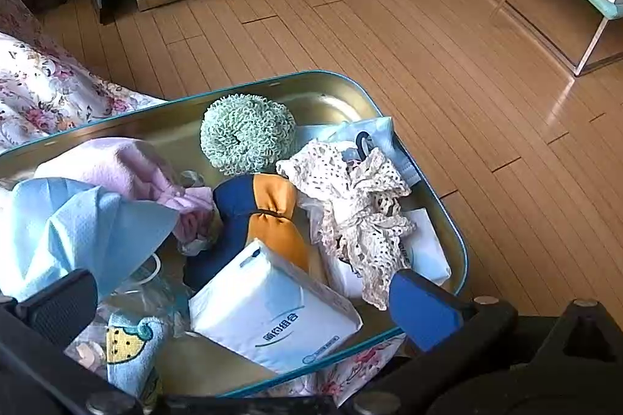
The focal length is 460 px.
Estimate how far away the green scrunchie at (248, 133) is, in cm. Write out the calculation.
Actual size ≈ 6.2 cm
Edges: (200, 136), (296, 132)
Size in the image = sqrt((296 - 200)^2 + (136 - 132)^2) = 96 px
Distance = focal length * actual size / size in the image = 460 * 6.2 / 96 = 29.7 cm
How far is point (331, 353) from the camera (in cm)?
21.4
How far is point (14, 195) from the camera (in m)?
0.19
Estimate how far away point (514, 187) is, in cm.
72.6
